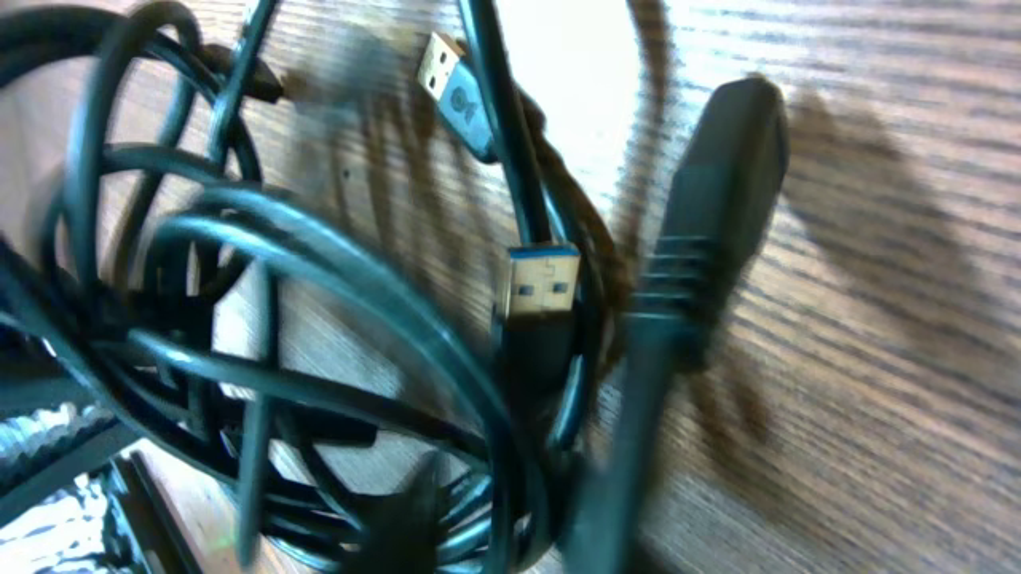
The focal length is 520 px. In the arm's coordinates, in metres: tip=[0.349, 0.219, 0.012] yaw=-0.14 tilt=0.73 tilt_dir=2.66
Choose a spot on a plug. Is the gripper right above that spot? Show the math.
Plug: at (449, 80)
Spot straight below the gripper: (528, 459)
Gap right in the picture: about -0.036 m
Gap up in the picture: about 0.076 m
Picture right, in the arm's axes = (cos(yaw), sin(yaw)) = (cos(-0.14), sin(-0.14)) = (0.990, -0.140)
Picture up, in the arm's axes = (-sin(yaw), cos(yaw)) = (0.140, 0.990)
Move = gap right * picture right + gap up * picture up = -0.036 * (0.990, -0.140) + 0.076 * (0.140, 0.990) = (-0.025, 0.080) m
New position = tip + move = (0.349, 0.219) + (-0.025, 0.080) = (0.324, 0.299) m
Distance to move = sqrt((-0.025)^2 + 0.080^2) = 0.084 m
Lined up (within 0.02 m)? 0.084 >= 0.02, so no
